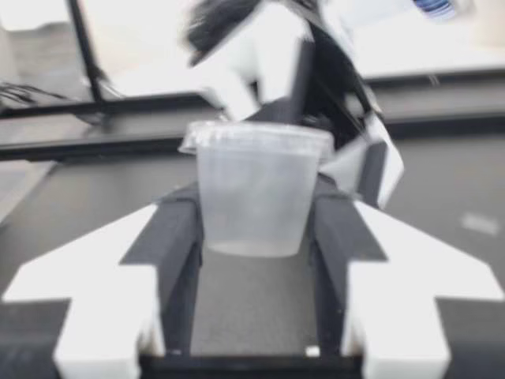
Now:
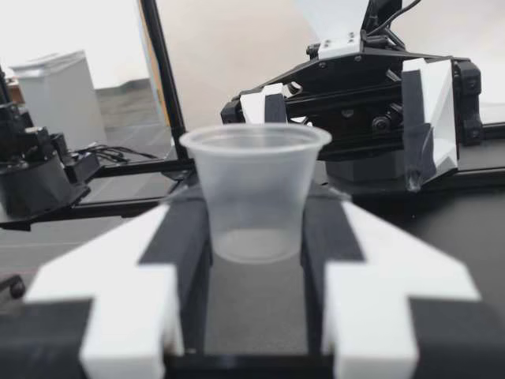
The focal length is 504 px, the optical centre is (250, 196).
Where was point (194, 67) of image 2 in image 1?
out of view
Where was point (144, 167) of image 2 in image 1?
[56, 109]
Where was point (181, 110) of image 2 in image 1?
[96, 47]
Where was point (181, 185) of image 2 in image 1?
[98, 130]
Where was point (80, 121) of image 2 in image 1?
out of view
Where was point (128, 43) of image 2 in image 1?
out of view
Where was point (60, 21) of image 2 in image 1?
out of view
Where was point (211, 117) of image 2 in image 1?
[129, 56]
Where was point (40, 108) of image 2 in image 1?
out of view
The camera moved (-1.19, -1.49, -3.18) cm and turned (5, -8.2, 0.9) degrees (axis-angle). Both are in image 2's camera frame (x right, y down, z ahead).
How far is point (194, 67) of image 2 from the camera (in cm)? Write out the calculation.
Same point in image 1: out of view, so can't triangulate
Depth by eye ≈ 91.2 cm
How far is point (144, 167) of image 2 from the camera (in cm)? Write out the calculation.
Same point in image 1: (56, 109)
Lens distortion: small
Without the rotation = (56, 109) rotated by (-5, 8.2, -0.9) degrees = (136, 159)
Disparity in x = 136 − 144 = -8 px, too small to triangulate
Depth by eye ≈ 96.8 cm
